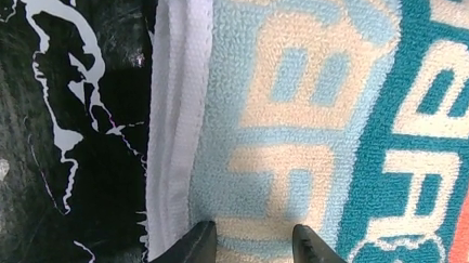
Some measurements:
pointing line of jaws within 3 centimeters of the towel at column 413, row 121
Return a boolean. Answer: False
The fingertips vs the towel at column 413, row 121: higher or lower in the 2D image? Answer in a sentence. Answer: In the 2D image, the fingertips appear lower than the towel at column 413, row 121.
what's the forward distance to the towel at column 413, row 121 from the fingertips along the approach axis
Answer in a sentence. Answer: Ignoring sideways offset, the towel at column 413, row 121 is ahead of the fingertips along the approach axis by 3.4 centimeters.
